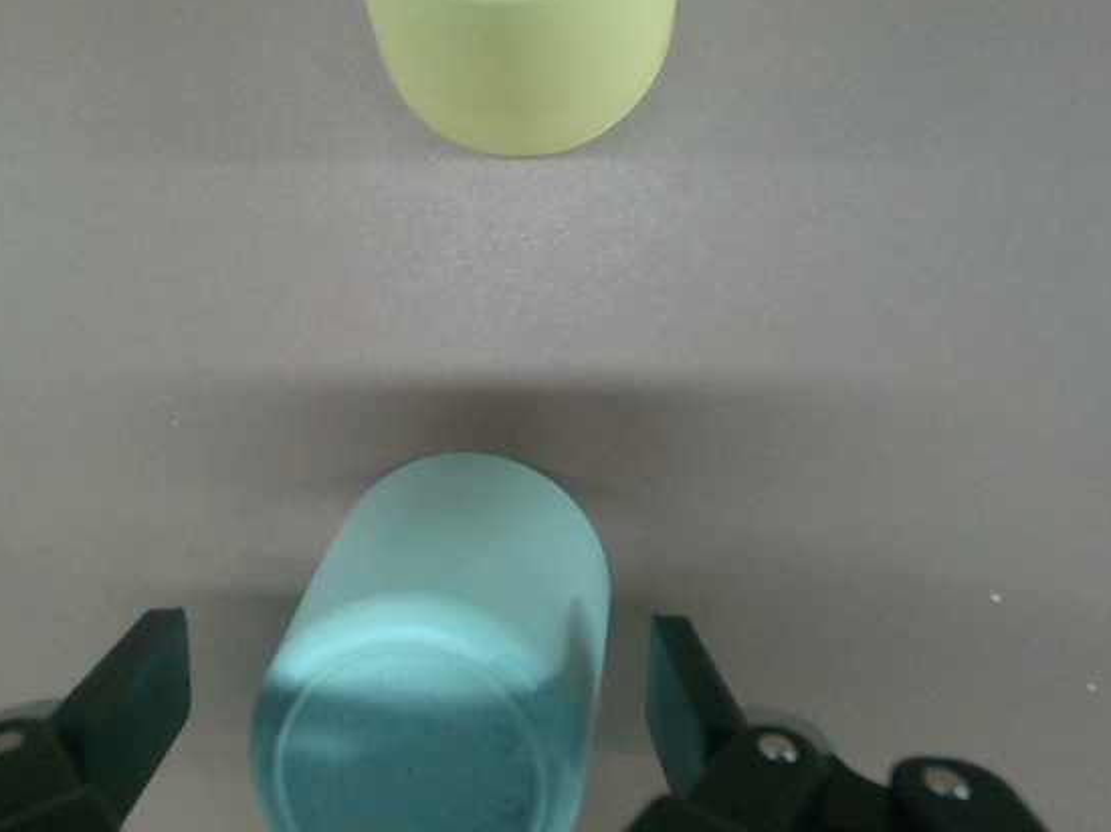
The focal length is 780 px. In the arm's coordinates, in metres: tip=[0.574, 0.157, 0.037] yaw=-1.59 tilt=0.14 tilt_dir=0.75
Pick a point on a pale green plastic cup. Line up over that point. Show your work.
Pale green plastic cup: pixel (433, 641)
Going straight down, the gripper lands at: (426, 634)
Offset right in the picture ≈ 0.008 m
Offset up in the picture ≈ 0.014 m
Picture right, in the arm's axes = (cos(yaw), sin(yaw)) = (cos(-1.59), sin(-1.59)) = (-0.019, -1.000)
Picture up, in the arm's axes = (-sin(yaw), cos(yaw)) = (1.000, -0.019)
Move = offset right * picture right + offset up * picture up = 0.008 * (-0.019, -1.000) + 0.014 * (1.000, -0.019) = (0.014, -0.008) m
Goal = tip + move = (0.574, 0.157) + (0.014, -0.008) = (0.588, 0.149) m
Distance to move = sqrt(0.014^2 + (-0.008)^2) = 0.016 m
Lined up before moving (within 0.02 m)? 0.016 < 0.02, so yes
